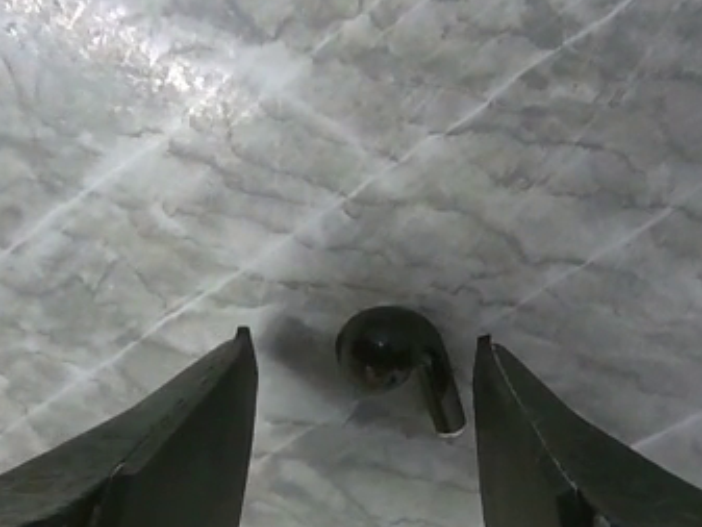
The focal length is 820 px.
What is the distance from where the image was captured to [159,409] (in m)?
0.111

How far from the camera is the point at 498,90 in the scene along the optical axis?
13.6cm

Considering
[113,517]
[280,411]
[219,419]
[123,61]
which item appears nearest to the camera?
[113,517]

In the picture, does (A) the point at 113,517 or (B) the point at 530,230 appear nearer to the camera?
(A) the point at 113,517

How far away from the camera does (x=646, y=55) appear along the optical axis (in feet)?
0.426

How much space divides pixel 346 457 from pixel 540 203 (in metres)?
0.066

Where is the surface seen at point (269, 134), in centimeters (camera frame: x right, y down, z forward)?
(-1.4, -2.3, 14.5)

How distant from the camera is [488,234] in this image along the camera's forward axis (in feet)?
0.478

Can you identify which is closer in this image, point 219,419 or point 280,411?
point 219,419

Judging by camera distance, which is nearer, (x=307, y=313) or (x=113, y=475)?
(x=113, y=475)

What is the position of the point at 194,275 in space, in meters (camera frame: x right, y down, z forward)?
(-0.030, 0.002, 0.158)

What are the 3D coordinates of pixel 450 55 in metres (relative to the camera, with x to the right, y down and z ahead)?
(0.017, -0.034, 0.135)

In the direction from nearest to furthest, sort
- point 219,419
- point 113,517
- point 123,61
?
point 113,517 → point 219,419 → point 123,61

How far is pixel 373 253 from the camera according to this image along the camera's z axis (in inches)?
5.93

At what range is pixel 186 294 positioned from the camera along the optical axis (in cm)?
16.0

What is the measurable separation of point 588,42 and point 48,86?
9.4 centimetres

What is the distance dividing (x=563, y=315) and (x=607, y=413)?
23mm

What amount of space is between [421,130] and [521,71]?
0.019 meters

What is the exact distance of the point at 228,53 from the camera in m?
0.140

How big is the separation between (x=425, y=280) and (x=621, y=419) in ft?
0.156

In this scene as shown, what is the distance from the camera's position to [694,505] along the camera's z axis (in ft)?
0.251

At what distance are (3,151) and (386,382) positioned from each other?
0.083m

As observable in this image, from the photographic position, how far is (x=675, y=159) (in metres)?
0.136
